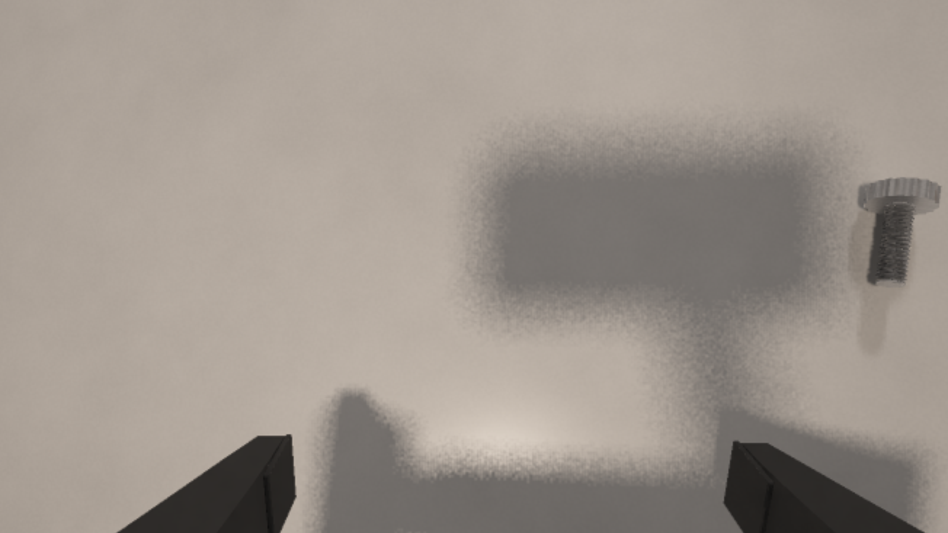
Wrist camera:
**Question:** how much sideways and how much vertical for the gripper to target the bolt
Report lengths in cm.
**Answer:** right 8.9, then up 4.3

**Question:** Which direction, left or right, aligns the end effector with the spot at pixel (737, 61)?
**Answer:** right

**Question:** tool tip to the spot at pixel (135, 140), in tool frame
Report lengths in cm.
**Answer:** left 10.6, then up 6.0, then forward 8.1

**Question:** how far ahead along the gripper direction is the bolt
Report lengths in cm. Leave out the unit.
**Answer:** 3.3

